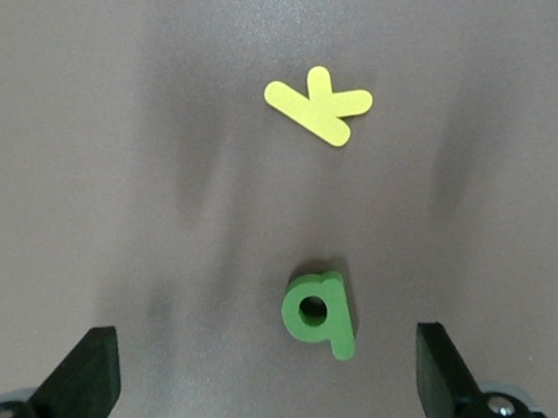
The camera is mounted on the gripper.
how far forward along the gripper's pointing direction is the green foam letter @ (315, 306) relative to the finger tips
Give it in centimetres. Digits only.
2.7
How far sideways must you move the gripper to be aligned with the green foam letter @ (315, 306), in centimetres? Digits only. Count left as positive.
-1.6
